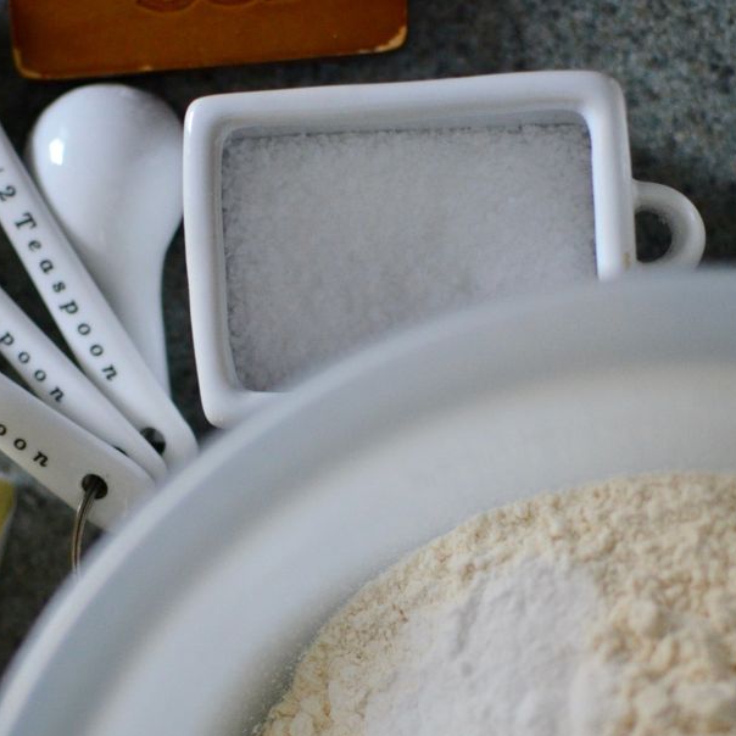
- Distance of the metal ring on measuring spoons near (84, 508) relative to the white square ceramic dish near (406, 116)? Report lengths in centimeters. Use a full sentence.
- distance from the white square ceramic dish near (406, 116) to the metal ring on measuring spoons near (84, 508) is roughly 11.0 centimetres
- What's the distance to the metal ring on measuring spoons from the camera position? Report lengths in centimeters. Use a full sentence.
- The depth at the metal ring on measuring spoons is 35.9 centimetres.
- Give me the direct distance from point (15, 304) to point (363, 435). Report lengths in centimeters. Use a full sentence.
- The vector from point (15, 304) to point (363, 435) has a length of 11.2 centimetres.
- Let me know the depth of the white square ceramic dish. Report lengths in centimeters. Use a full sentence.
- From the lens, the white square ceramic dish is about 34.6 centimetres away.
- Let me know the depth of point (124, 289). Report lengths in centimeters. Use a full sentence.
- The camera is separated from point (124, 289) by 37.3 centimetres.
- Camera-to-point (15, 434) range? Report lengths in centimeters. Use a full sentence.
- The range from the camera to point (15, 434) is 36.1 centimetres.
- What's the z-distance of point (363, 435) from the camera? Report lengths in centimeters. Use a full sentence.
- The distance between the camera and point (363, 435) comes out to 30.8 centimetres.
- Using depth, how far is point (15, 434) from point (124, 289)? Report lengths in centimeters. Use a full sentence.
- distance from point (15, 434) to point (124, 289) is roughly 4.2 centimetres
